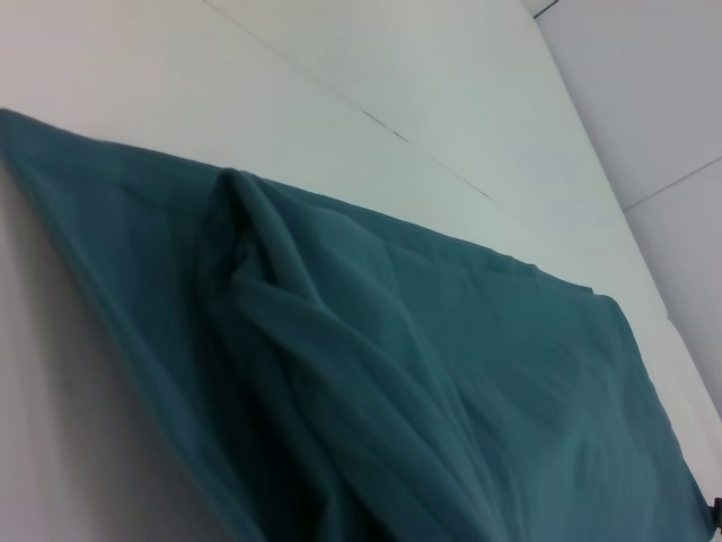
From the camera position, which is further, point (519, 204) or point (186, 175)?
point (519, 204)

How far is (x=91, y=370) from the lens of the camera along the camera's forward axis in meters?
0.207

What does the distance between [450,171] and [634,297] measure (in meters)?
0.376

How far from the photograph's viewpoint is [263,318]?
237mm

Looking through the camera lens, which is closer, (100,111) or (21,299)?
(21,299)

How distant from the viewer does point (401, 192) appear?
43.8cm

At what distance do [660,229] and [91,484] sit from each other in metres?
0.914

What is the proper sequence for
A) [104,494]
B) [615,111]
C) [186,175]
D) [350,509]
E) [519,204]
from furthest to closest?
1. [615,111]
2. [519,204]
3. [186,175]
4. [350,509]
5. [104,494]

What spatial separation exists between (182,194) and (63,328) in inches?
3.09

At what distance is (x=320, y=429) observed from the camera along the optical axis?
9.27 inches

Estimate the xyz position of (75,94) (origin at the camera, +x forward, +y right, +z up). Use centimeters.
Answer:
(25.7, -10.3, 6.7)

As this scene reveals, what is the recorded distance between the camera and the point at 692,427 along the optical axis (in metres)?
0.706

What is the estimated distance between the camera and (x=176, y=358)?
0.758ft

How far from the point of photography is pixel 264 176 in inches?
12.87

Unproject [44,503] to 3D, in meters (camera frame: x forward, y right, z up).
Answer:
(0.179, -0.080, -0.059)

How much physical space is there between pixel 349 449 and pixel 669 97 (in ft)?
3.050

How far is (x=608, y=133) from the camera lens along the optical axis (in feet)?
3.385

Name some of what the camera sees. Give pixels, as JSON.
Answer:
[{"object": "blue shirt", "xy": [430, 363]}]
